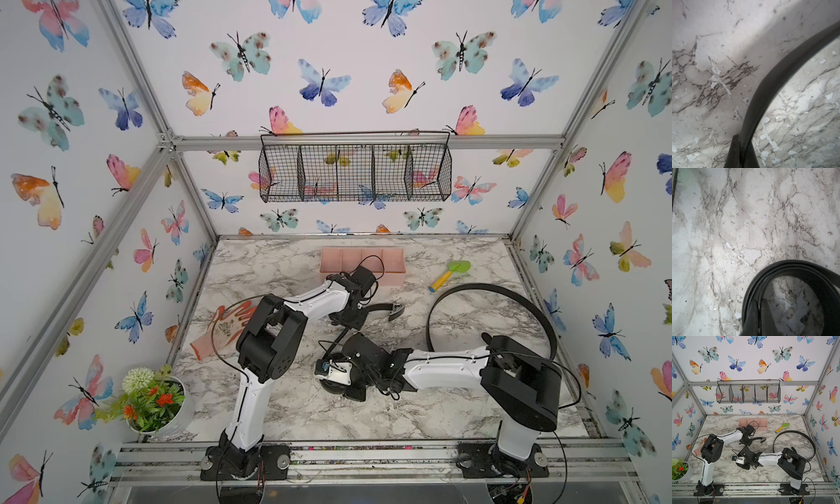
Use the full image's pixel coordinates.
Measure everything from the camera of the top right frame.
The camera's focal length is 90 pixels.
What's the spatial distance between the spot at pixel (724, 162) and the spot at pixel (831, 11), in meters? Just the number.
0.170
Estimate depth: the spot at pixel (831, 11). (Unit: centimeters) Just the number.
8.7
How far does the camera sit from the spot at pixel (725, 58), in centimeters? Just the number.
8.2
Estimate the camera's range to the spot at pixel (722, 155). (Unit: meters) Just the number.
0.102
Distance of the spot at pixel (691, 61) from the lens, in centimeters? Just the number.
7.8
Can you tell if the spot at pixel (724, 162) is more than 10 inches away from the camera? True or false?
false
